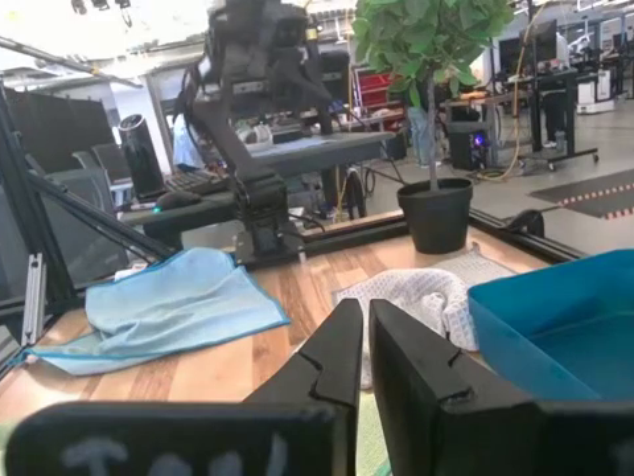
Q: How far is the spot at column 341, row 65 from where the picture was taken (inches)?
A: 23.5
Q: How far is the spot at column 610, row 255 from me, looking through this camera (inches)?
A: 16.1
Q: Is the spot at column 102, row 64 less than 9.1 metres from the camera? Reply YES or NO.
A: YES
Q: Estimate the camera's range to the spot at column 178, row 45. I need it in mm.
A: 4048
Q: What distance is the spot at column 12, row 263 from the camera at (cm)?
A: 129.7
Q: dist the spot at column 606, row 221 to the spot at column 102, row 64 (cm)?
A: 436.3
